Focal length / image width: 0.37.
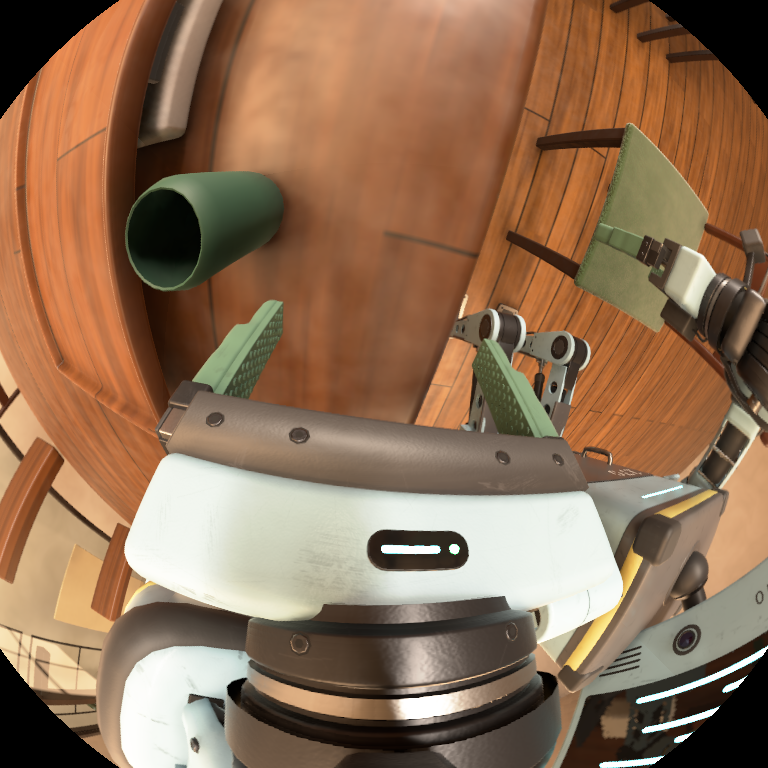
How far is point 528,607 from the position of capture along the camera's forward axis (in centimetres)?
3.8

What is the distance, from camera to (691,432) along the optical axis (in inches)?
69.61

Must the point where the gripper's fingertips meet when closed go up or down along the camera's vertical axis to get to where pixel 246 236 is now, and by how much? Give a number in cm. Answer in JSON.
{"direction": "up", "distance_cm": 5.1}

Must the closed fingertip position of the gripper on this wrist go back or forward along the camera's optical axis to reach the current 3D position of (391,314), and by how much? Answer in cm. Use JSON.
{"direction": "forward", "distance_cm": 7.4}

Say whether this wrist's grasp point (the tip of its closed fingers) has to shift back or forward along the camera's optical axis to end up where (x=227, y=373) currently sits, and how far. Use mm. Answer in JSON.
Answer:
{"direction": "back", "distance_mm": 63}

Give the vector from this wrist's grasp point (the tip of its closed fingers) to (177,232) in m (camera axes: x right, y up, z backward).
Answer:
(-0.129, 0.067, 0.026)

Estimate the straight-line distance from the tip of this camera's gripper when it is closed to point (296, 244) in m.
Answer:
0.106

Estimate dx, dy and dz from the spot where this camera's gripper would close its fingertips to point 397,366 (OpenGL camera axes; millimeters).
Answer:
(12, -11, -107)

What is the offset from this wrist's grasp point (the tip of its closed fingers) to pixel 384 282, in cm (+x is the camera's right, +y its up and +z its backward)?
(0.0, 5.1, -5.6)

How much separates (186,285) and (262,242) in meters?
0.077

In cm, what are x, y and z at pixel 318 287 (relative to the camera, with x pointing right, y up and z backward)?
(-5.1, 7.6, -20.7)

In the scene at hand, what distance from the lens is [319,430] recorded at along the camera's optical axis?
0.062m

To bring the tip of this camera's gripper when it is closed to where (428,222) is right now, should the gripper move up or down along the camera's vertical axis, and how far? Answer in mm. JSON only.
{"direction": "up", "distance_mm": 88}

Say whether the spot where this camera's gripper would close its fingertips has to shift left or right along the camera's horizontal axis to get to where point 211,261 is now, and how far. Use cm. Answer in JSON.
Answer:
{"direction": "left", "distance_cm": 7.8}

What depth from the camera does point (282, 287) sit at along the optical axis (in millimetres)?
206

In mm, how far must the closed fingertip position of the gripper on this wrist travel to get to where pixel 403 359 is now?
104

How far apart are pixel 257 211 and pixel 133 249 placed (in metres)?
0.072

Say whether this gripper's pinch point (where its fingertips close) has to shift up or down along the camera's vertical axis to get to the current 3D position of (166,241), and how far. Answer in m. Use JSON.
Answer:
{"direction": "up", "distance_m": 0.057}

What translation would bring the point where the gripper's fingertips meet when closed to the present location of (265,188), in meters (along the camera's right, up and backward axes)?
(-0.074, 0.094, 0.016)

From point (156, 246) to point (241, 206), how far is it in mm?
59
